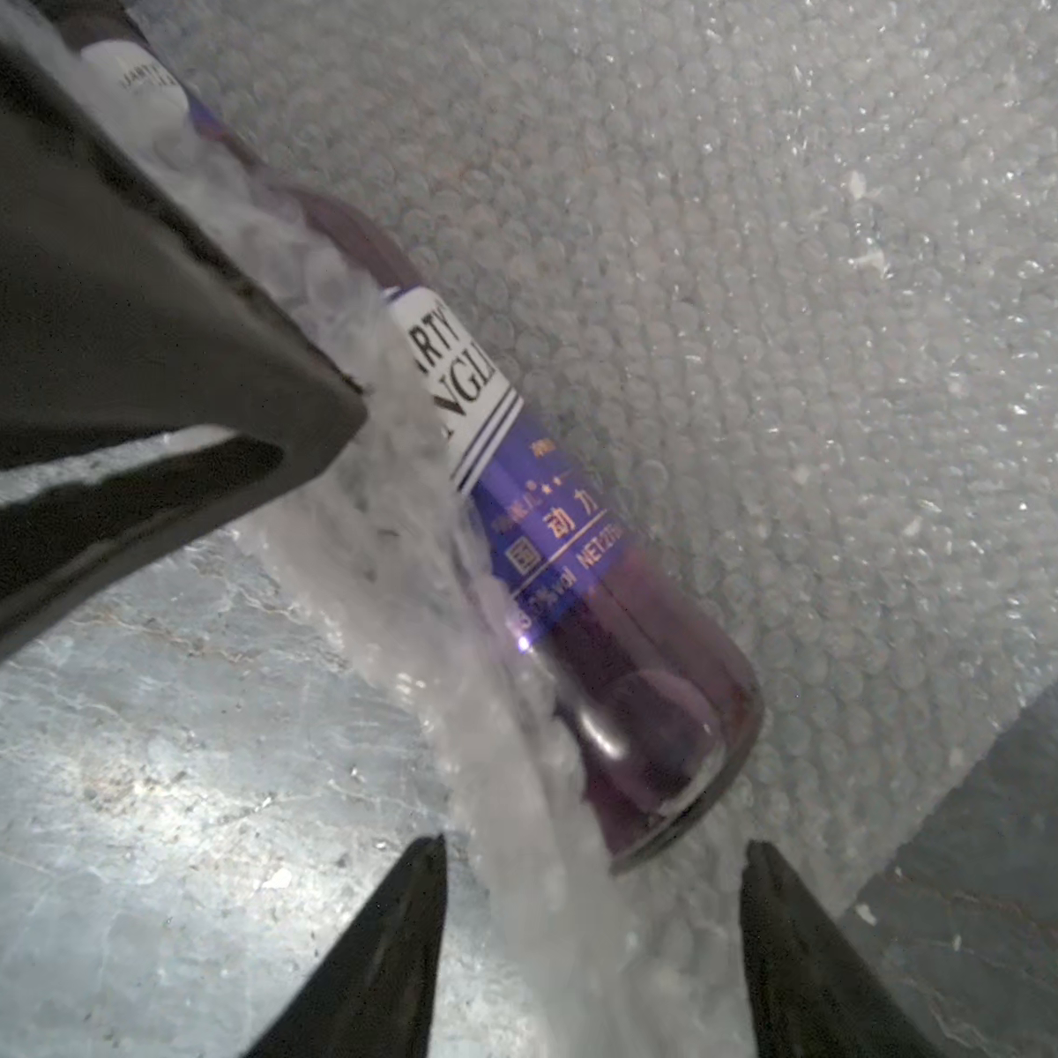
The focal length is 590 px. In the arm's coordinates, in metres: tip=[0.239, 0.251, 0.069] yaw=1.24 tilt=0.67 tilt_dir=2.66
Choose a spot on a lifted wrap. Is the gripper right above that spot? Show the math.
Lifted wrap: at (883, 366)
Going straight down, the gripper lands at: (579, 788)
Error right in the image ≈ 0.090 m
Error up in the image ≈ 0.112 m
Image right, in the arm's axes = (cos(yaw), sin(yaw)) = (cos(1.24), sin(1.24)) = (0.325, 0.946)
Image up, in the arm's axes = (-sin(yaw), cos(yaw)) = (-0.946, 0.325)
Move = error right × image right + error up × image up = 0.090 × (0.325, 0.946) + 0.112 × (-0.946, 0.325) = (-0.077, 0.122) m
New position = tip + move = (0.239, 0.251) + (-0.077, 0.122) = (0.162, 0.373) m
Distance to move = √((-0.077)² + 0.122²) = 0.144 m
Lined up (within 0.02 m)? 0.144 ≥ 0.02, so no
